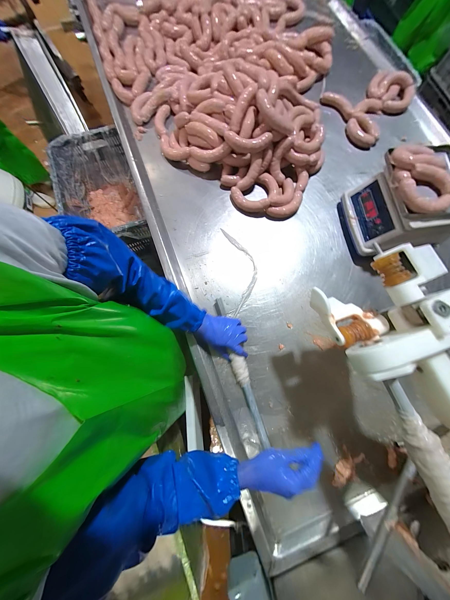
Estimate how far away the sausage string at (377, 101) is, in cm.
75.9
